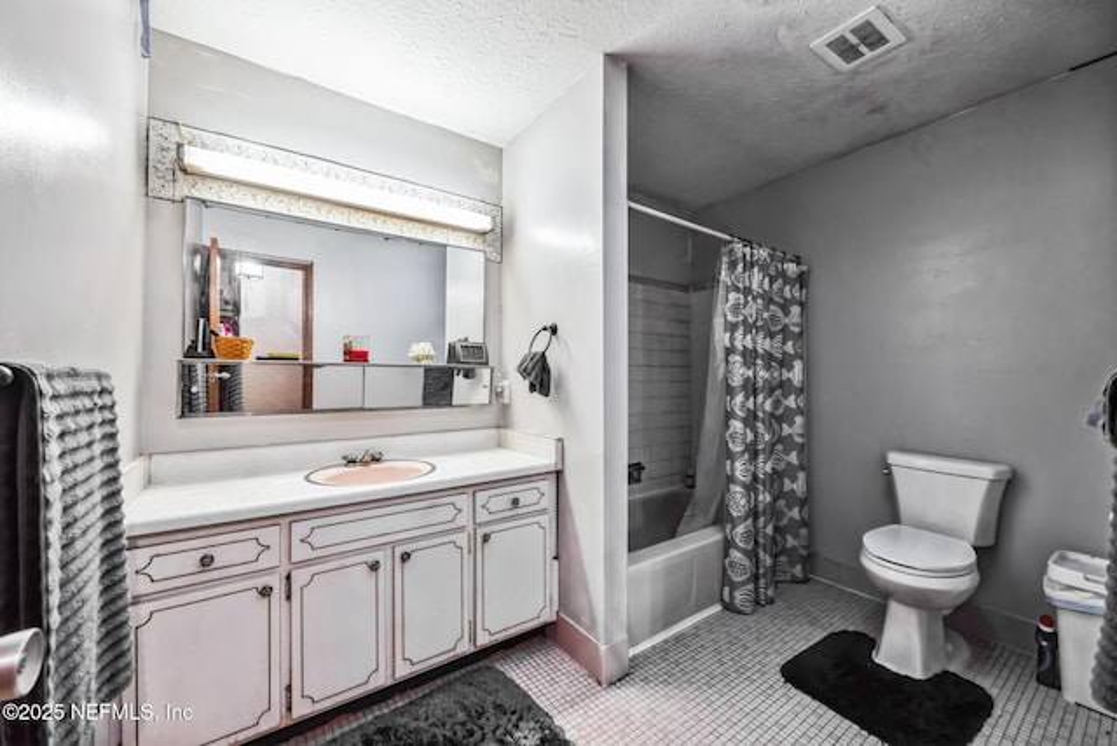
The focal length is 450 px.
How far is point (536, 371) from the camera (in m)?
2.053
